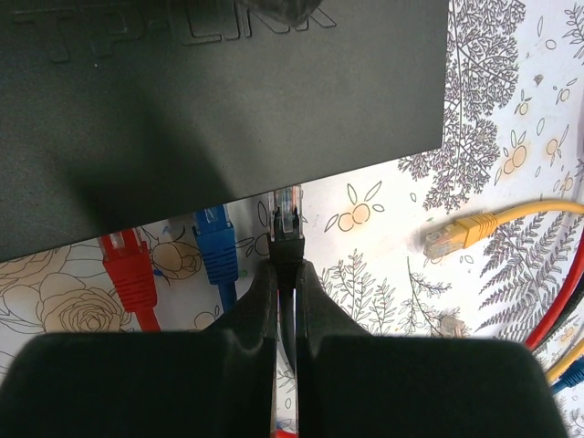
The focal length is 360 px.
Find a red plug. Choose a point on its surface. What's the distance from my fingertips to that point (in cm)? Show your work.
Where the fingertips would meet: pixel (289, 269), depth ≈ 14.9 cm
Red plug: pixel (126, 259), depth ≈ 11.5 cm
Forward = object depth − fingertip depth = 11.5 − 14.9 = -3.4 cm
Right of the fingertips ≈ -5.2 cm
Down from the fingertips ≈ -0.7 cm
Distance = √(forward² + right² + down²) = √((-3.4)² + (-5.2)² + (-0.7)²) = 6.3 cm
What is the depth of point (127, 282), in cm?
11.8
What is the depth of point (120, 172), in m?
0.095
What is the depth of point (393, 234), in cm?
17.3
